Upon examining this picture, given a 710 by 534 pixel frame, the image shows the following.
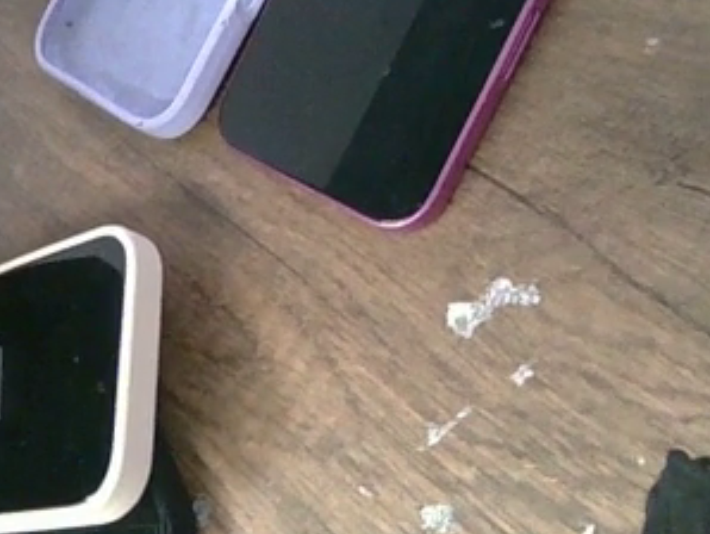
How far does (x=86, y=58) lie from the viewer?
11.17 inches

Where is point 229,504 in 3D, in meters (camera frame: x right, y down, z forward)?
(-0.032, 0.059, 0.236)

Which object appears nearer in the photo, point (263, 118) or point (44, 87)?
point (263, 118)

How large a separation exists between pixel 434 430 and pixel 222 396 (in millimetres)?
58

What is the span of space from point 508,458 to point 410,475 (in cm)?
2.2

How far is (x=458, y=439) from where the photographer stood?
0.21 meters

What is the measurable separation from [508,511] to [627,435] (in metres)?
0.03

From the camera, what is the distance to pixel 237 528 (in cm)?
23.4

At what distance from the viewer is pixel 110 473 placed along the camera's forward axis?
21.4 cm

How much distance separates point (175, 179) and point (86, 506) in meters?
0.09

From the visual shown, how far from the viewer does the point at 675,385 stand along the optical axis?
194 millimetres

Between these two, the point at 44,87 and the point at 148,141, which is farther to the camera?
the point at 44,87

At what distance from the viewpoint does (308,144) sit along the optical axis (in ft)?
0.77

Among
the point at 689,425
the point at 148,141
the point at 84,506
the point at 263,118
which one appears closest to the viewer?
the point at 689,425

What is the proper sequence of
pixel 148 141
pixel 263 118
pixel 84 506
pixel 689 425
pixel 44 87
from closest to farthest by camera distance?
pixel 689 425 < pixel 84 506 < pixel 263 118 < pixel 148 141 < pixel 44 87

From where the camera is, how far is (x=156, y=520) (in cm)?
23.1

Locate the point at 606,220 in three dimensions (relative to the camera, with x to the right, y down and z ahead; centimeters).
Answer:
(5.2, -1.0, 20.5)

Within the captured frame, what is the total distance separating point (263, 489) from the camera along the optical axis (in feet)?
0.76

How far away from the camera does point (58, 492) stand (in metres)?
0.22

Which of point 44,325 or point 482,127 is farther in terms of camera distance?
point 44,325

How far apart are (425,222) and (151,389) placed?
77mm

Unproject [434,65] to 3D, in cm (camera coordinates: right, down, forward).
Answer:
(1.8, -4.7, 22.1)

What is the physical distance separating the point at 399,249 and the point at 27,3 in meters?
0.17
